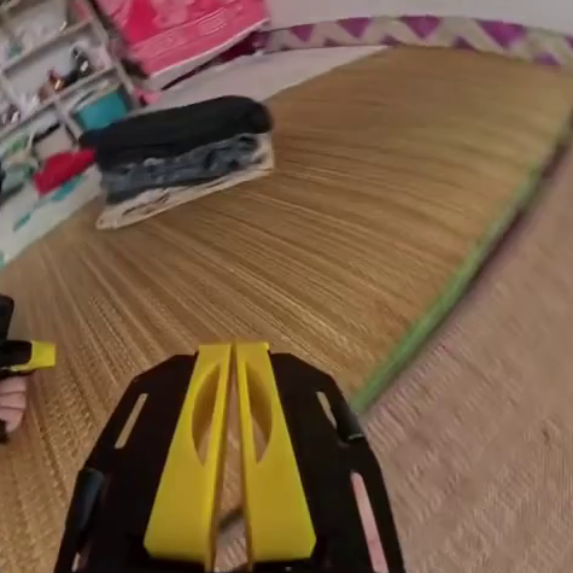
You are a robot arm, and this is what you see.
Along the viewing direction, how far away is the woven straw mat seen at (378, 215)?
24.5 inches
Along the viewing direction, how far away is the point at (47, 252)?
38.2 inches
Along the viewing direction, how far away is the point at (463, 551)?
9.9 inches
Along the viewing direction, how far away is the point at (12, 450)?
17.0 inches
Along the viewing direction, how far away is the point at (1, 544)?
11.9 inches
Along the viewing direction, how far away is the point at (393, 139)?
33.4 inches
